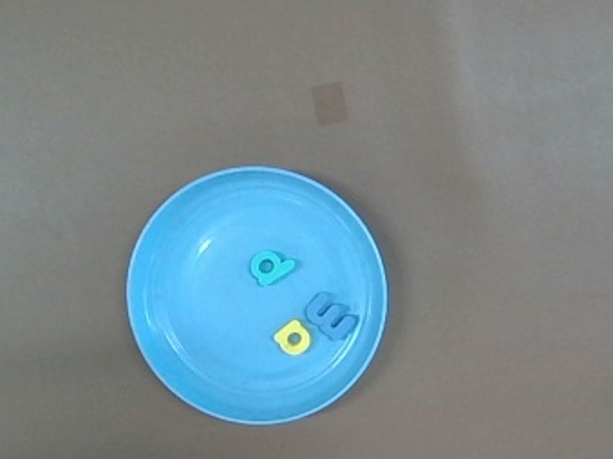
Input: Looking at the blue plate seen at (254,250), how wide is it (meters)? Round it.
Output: 0.20
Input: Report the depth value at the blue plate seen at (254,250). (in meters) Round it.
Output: 0.55
